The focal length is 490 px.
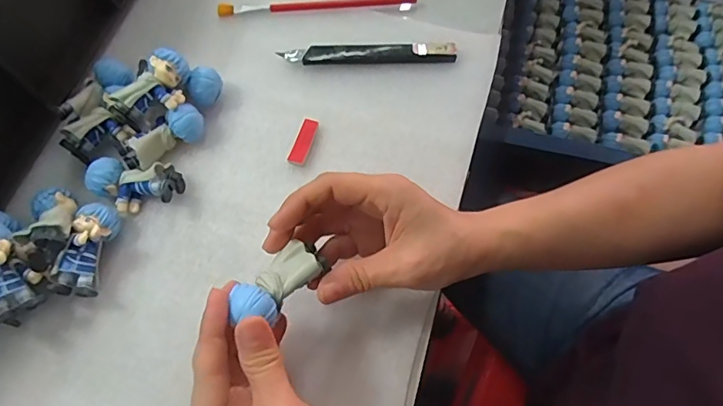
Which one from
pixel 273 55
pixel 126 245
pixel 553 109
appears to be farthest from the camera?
pixel 553 109

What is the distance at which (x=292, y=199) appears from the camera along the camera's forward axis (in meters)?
0.268

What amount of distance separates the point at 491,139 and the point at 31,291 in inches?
17.42

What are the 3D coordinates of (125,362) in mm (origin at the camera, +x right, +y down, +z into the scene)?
(-150, 101, 310)

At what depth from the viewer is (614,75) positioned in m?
0.684

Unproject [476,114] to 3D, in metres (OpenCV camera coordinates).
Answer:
(0.086, -0.066, 0.368)

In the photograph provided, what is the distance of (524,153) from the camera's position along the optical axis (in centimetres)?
54.9

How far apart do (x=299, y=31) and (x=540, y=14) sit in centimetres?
48.7

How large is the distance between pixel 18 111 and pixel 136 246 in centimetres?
12.8

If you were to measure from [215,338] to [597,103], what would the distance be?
614 millimetres

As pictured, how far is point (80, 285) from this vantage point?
0.311 metres

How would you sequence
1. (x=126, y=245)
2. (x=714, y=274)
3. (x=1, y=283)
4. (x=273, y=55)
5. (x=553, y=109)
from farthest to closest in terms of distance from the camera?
(x=553, y=109), (x=273, y=55), (x=126, y=245), (x=1, y=283), (x=714, y=274)

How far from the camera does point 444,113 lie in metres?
0.372

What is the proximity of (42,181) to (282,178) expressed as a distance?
18.2cm

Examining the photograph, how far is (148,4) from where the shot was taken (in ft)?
1.376

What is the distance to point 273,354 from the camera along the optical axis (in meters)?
0.243

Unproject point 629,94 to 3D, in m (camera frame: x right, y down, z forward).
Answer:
(0.370, -0.150, 0.673)

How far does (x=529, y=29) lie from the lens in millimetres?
724

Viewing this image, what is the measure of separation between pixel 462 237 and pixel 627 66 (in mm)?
561

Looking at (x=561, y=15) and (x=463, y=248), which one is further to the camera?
(x=561, y=15)

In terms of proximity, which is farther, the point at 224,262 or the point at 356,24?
the point at 356,24

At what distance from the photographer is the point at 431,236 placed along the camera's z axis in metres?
0.276

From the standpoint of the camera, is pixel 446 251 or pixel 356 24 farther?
pixel 356 24
